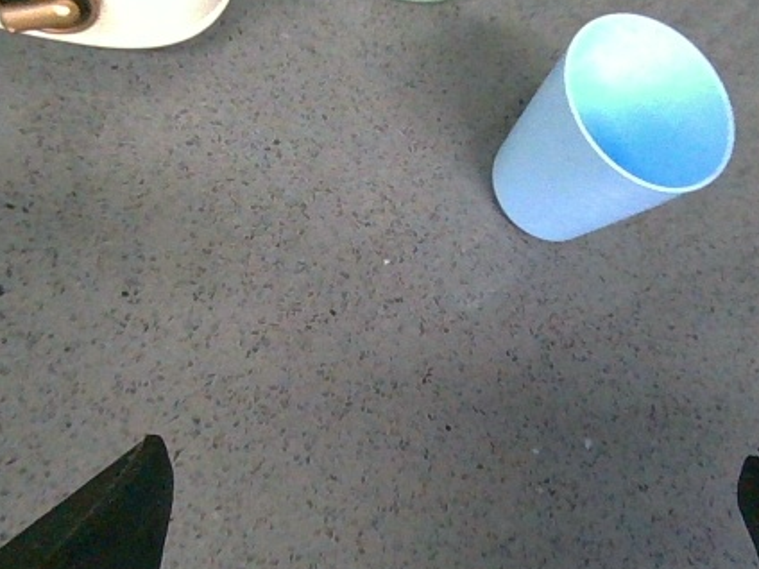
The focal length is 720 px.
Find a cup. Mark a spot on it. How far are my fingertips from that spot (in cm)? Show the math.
Where the fingertips would meet: pixel (448, 466), depth ≈ 10.2 cm
Cup: pixel (627, 127), depth ≈ 32.1 cm
Forward = object depth - fingertip depth = 32.1 - 10.2 = 21.9 cm
Right of the fingertips ≈ 10.0 cm
Down from the fingertips ≈ -10.6 cm
Straight-line distance = √(forward² + right² + down²) = √(21.9² + 10.0² + (-10.6)²) = 26.3 cm
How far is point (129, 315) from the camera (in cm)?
26.7
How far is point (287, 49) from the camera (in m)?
0.325
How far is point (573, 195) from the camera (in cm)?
28.4
